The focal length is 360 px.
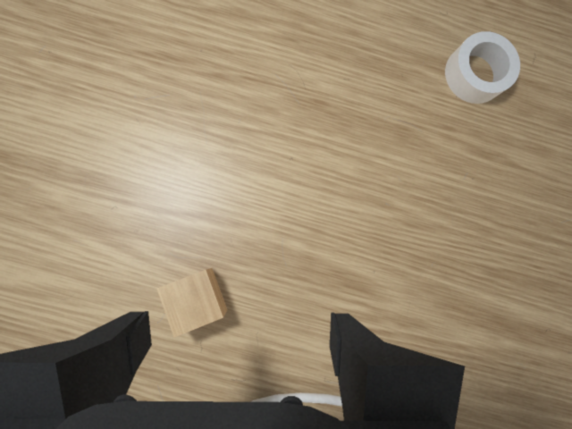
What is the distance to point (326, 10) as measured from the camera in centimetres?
28.3

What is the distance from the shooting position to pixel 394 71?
0.282 m

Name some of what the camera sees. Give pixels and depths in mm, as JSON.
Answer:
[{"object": "cube", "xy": [192, 302], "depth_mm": 220}]

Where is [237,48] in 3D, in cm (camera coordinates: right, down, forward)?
(-3.7, -12.7, 27.4)

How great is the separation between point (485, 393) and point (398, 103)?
0.224 m

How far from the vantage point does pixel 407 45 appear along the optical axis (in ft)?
0.935

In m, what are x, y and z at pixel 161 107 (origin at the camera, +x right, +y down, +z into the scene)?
(-0.092, -0.079, 0.264)

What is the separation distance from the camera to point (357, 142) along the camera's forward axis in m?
0.273

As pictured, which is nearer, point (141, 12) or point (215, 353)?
point (215, 353)

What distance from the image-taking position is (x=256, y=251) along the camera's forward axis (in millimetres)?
258

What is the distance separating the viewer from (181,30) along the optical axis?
27.2cm

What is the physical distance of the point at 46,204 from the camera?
250 mm

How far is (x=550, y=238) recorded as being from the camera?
276 mm

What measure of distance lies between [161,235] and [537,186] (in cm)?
28.9

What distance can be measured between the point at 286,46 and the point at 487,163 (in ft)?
0.592

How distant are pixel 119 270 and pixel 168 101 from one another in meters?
0.127
